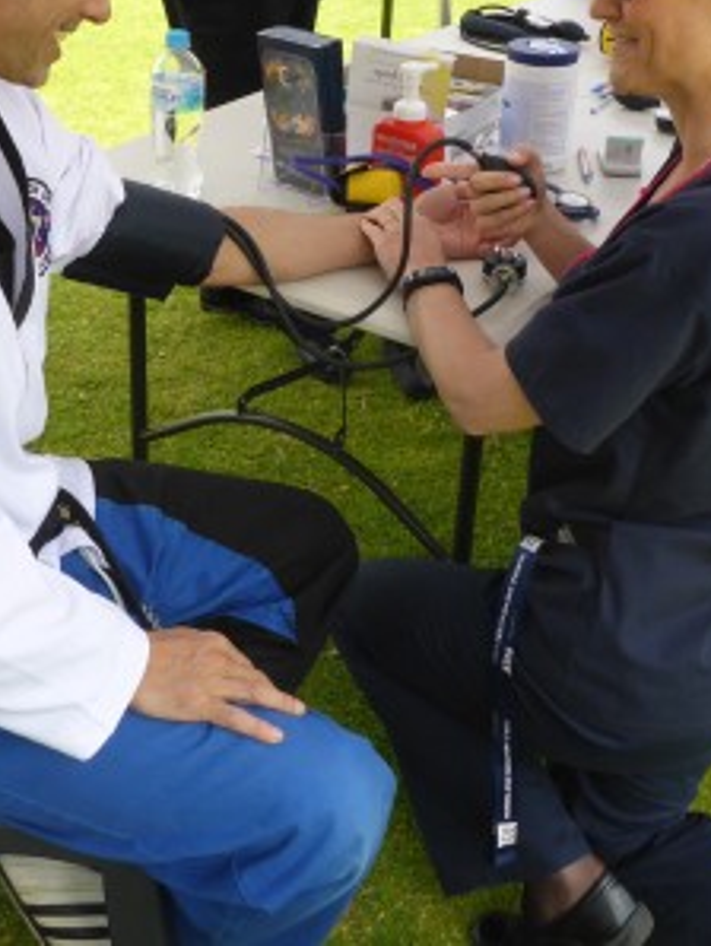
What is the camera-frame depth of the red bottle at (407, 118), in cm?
201.2
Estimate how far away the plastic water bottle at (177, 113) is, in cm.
224.2
